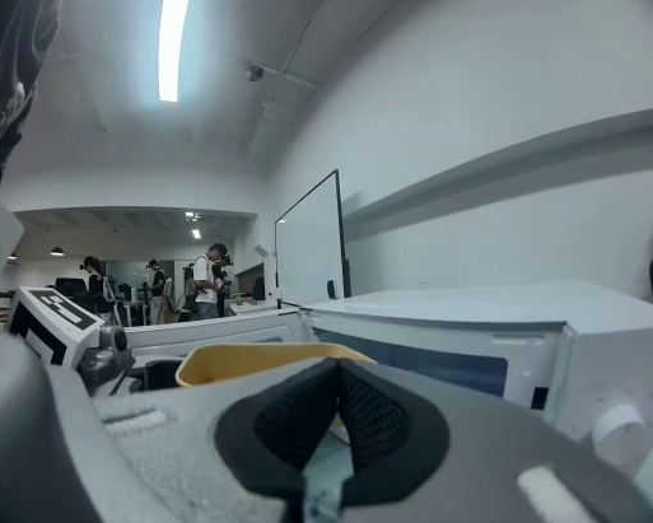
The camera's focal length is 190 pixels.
Could you figure out which of the surface at (495, 222) and the surface at (400, 130) is farther away? Format: JSON Answer: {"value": "surface at (400, 130)"}
Would you say the surface at (439, 136) sits under 36 cm away from the camera? Format: JSON Answer: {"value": false}
what depth is the surface at (224, 213) at
[cm] Format: JSON Answer: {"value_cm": 268.9}
What's the z-distance of the surface at (355, 308) from the camera, in cm? Format: JSON Answer: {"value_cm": 27.9}
What's the camera depth reading for the surface at (278, 331), in cm? Format: JSON Answer: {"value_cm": 29.9}
How far off is the surface at (355, 308) from the surface at (278, 331), in cm? Format: JSON Answer: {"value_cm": 13.2}
